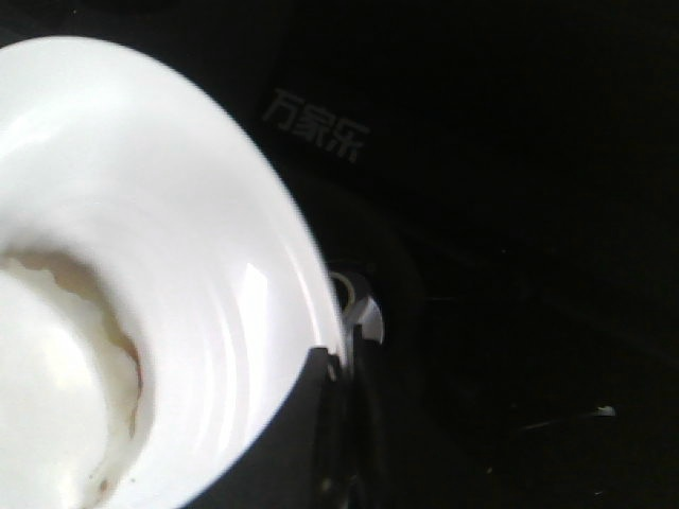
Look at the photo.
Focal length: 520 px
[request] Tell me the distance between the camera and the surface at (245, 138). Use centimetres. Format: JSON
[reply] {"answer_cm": 12.0}
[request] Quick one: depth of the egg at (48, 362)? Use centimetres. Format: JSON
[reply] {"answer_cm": 14.3}
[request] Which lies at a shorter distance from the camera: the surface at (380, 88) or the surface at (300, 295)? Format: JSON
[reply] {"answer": "surface at (300, 295)"}
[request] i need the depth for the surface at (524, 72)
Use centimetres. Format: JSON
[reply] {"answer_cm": 19.9}
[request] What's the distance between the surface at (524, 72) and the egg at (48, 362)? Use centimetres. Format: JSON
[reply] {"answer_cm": 18.7}
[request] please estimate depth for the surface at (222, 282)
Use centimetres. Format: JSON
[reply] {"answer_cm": 13.0}
